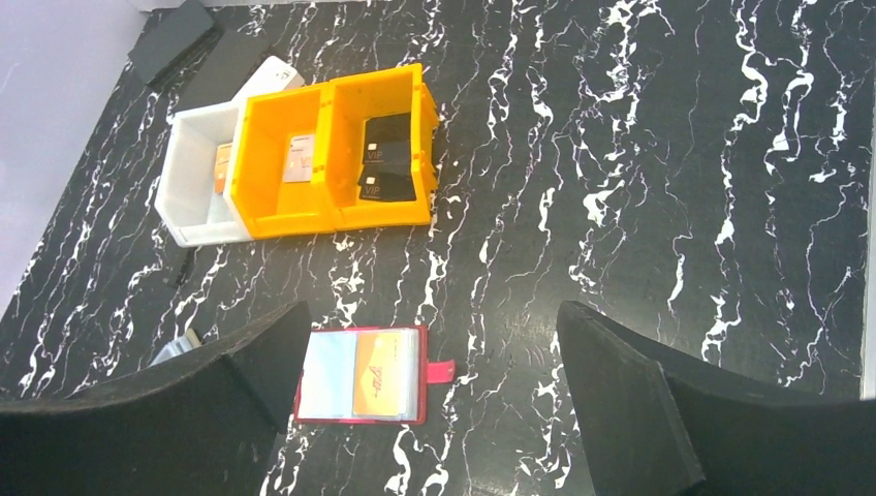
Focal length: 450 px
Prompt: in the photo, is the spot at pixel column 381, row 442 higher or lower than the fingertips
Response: Lower

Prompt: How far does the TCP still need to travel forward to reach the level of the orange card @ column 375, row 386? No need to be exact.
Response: About 12 cm

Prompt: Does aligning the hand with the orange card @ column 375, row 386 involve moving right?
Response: No

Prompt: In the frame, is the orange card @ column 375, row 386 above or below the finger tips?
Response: Below

